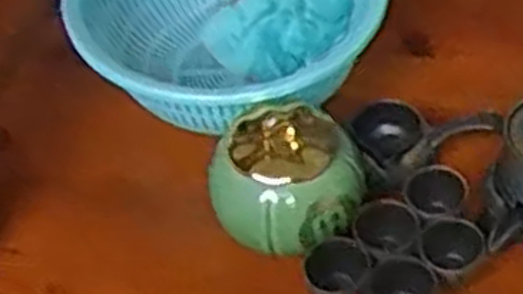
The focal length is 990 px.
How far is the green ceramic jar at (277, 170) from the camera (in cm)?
85.8
